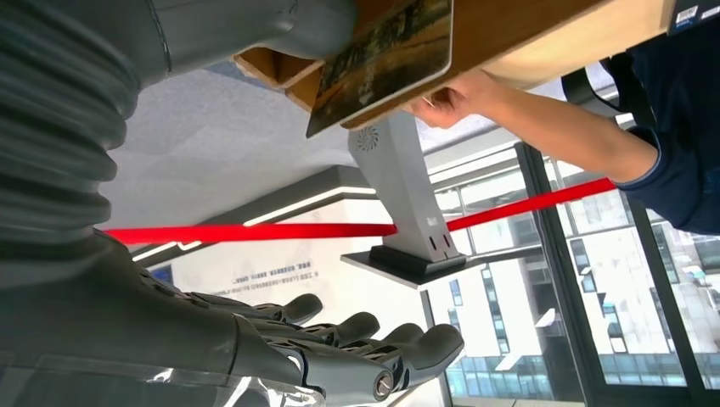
depth check: the point at <235, 128> beyond the point at <346, 181>? Return a boolean.
false
How far from the camera would you say the point at <700, 204> is in meters? A rough figure will do.
0.6 m
Is it more than 3 m from the camera to the point at <221, 119>? Return a boolean.
false
In terms of distance to the camera, which is greater: the point at <421, 182> or the point at <419, 268>?
the point at <421, 182>
How far into the scene is the point at <675, 196>, counting from the camera in meters? A rough figure will do.
0.6 m
Not the pixel distance, the real one: how far is the point at <221, 119> from the point at <346, 181> in meters? A rough figure will do.
1.2 m
What distance is there between the point at <235, 128> and the point at <419, 268> in meters? A rough figure will do.
1.6 m
